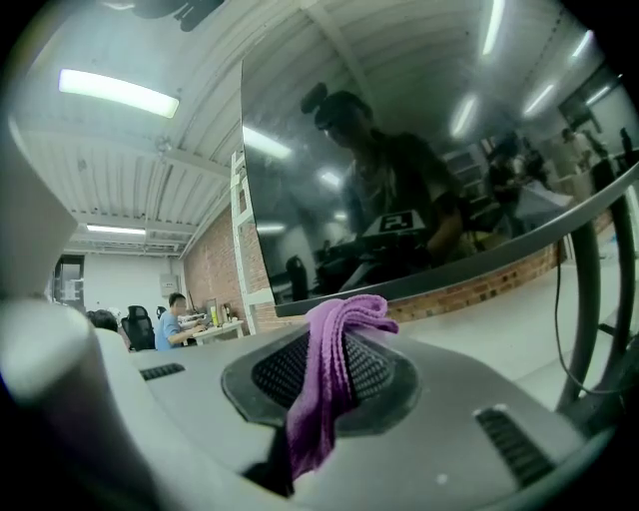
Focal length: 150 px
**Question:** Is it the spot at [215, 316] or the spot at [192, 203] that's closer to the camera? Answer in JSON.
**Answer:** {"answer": "spot at [215, 316]"}

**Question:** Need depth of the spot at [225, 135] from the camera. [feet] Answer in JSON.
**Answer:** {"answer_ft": 4.6}

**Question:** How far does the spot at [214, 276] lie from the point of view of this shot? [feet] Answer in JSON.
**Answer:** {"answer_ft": 7.9}

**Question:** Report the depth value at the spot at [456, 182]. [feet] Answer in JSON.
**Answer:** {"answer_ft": 0.3}

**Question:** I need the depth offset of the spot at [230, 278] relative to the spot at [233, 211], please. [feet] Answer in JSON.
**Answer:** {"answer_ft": 4.3}

